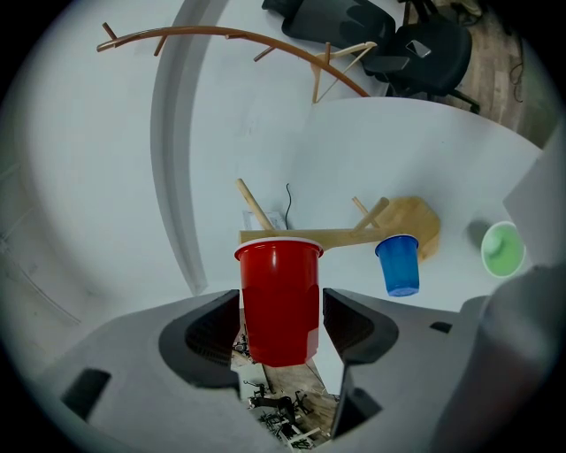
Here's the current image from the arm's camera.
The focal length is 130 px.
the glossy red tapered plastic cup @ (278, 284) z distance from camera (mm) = 70
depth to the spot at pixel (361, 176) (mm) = 345
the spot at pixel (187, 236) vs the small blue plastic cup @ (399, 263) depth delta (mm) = 761
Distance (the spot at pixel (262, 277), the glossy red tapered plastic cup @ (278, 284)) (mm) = 10
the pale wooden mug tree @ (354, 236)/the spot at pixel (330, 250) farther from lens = spot at pixel (330, 250)
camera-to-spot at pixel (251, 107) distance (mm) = 551
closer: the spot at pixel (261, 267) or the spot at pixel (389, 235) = spot at pixel (261, 267)
